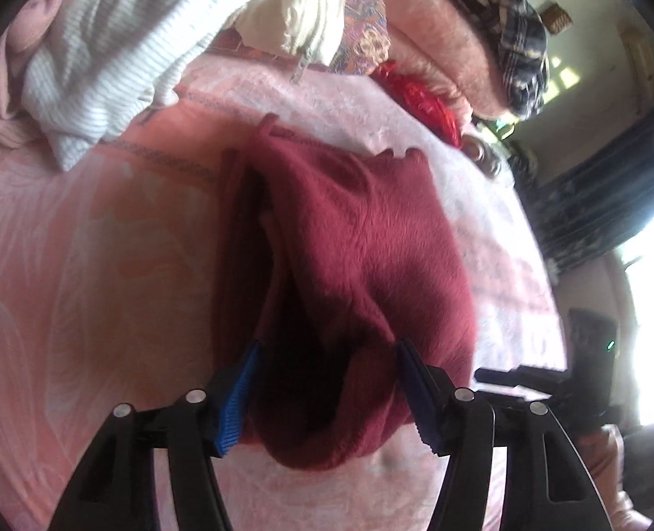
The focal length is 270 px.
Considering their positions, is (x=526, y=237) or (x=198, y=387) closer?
(x=198, y=387)

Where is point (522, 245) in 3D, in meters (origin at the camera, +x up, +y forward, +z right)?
(0.060, 0.613, 0.549)

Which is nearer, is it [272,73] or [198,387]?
[198,387]

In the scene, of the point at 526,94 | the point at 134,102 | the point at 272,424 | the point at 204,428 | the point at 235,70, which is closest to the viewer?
the point at 204,428

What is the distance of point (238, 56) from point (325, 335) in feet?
1.365

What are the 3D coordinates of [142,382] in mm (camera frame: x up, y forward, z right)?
(-73, 130, -117)

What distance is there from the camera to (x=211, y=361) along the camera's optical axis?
16.0cm

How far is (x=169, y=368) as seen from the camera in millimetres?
143

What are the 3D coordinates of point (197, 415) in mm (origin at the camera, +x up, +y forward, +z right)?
(-44, 64, -39)

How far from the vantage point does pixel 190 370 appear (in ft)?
0.492

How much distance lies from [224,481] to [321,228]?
0.584 feet

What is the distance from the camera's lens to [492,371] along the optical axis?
0.774ft

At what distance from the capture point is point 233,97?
0.269m

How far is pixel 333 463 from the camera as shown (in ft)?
0.350

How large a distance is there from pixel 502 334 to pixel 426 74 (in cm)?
65.7

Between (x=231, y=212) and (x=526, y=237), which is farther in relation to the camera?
(x=526, y=237)

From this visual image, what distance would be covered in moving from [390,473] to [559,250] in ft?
8.304

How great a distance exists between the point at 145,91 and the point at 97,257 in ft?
0.519

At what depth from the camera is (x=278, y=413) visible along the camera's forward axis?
136mm

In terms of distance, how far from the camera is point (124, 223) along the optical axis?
0.535 feet

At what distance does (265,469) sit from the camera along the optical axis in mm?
143

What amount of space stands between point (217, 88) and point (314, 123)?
0.451 feet

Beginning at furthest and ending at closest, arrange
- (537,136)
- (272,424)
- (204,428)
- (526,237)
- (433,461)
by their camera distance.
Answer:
(537,136)
(526,237)
(433,461)
(272,424)
(204,428)
